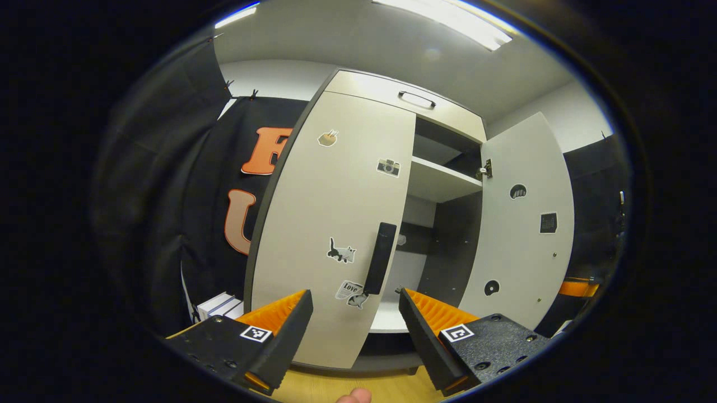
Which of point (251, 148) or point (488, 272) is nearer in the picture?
point (488, 272)

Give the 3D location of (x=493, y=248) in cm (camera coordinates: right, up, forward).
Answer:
(31.3, -11.6, 31.3)

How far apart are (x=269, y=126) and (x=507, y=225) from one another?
107.8 cm

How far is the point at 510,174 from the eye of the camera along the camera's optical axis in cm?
30.7

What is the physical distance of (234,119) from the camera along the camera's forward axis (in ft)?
2.371

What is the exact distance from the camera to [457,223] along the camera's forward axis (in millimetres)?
508

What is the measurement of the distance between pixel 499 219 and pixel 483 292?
0.649 ft

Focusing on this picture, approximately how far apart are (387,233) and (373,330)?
27.5 cm

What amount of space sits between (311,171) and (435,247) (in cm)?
53.0

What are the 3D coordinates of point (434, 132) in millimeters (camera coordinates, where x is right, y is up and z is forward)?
(229, 240, 459)

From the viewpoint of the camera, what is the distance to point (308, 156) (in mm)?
333

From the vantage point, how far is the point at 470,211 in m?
0.460

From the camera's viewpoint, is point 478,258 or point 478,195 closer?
point 478,258

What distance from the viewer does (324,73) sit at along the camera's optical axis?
1.168 meters

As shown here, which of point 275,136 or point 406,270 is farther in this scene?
point 275,136

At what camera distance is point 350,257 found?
311 mm

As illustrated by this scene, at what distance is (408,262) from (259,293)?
55.1 cm

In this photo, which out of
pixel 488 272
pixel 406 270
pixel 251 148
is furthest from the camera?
pixel 251 148

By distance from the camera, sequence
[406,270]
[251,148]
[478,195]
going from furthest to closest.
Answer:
[251,148], [406,270], [478,195]

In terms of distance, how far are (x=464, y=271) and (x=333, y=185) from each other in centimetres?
42.8

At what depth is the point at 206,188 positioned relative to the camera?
2.086ft

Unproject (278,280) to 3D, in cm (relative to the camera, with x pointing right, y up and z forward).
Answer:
(-14.9, -16.3, 28.3)

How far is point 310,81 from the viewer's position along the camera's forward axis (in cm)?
102.5
